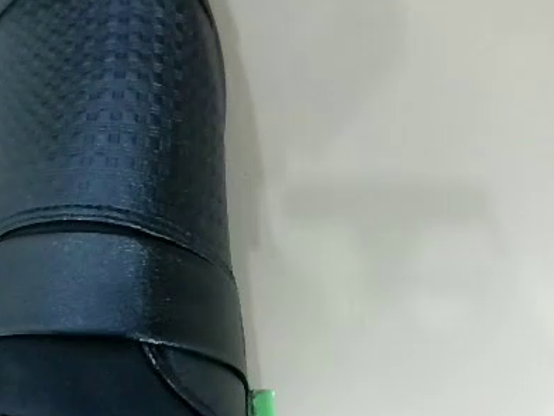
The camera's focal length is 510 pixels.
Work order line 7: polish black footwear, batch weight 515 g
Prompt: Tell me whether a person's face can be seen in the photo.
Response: No, there is no face in the photo.

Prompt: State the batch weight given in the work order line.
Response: The batch weight is 515 g.

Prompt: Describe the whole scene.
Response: A dark, leather-like item that looks like a shoe fills the left side of the view, with a woven-look texture and a smooth band across it. The rest is a pale, plain surface with soft shadows and faint reflections. A small bit of bright green shows at the bottom edge.

Prompt: So how far away from us is the spot at pixel (258, 216) in this picture?
Response: Maybe 19.8 cm.

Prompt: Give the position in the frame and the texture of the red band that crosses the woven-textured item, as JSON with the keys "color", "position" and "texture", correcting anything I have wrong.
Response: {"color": "black, not red", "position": "lower left", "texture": "smooth"}

Prompt: Which is the closer of the two, the shoe at (105, 110) or the spot at pixel (299, 326)?
Response: the shoe at (105, 110)

